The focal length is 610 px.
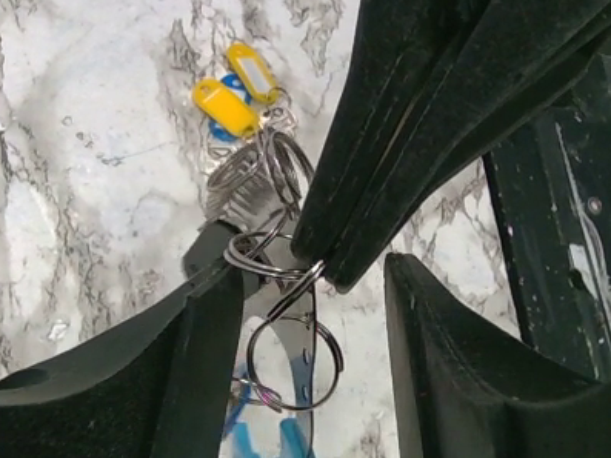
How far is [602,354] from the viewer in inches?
15.70

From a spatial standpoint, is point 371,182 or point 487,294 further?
point 487,294

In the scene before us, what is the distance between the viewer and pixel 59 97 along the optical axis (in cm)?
36.1

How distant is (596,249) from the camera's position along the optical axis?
42.0 cm

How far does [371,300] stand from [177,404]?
0.29 m

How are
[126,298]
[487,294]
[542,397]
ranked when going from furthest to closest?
[487,294], [126,298], [542,397]

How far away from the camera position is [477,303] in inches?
15.26

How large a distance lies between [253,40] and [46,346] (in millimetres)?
228

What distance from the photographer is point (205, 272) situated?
5.11 inches

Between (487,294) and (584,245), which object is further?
(584,245)

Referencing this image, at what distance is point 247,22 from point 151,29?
64 millimetres

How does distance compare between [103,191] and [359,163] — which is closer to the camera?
[359,163]

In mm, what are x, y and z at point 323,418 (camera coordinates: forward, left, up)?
(342, -11, -105)

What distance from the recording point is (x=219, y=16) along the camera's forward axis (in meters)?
0.41

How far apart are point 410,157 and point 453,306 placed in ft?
0.09

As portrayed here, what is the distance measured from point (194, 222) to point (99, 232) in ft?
0.17

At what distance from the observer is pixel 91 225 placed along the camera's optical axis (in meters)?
0.34

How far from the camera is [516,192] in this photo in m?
0.42

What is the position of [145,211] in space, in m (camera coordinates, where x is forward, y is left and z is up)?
(0.353, 0.092, 0.011)

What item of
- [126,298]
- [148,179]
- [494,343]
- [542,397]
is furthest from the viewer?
[148,179]

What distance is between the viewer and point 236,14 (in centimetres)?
40.9

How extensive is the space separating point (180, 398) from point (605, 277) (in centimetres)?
39.7

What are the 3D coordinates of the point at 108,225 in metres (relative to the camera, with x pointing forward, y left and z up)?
(0.346, 0.110, 0.003)
